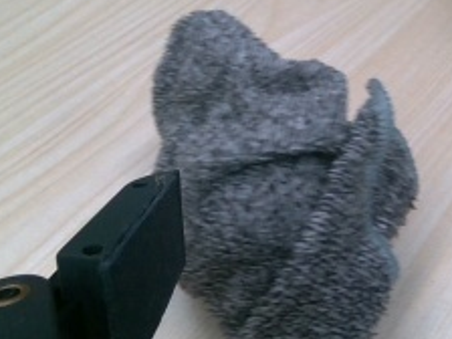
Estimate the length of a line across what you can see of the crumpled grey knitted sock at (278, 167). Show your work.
Physical size ≈ 9.0 cm
Edges: (214, 313), (325, 64)
Size in pixels = √((325 - 214)² + (313 - 64)²) = 273 px
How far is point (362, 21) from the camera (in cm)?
26.7
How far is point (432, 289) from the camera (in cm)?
17.0
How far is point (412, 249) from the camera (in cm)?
18.0
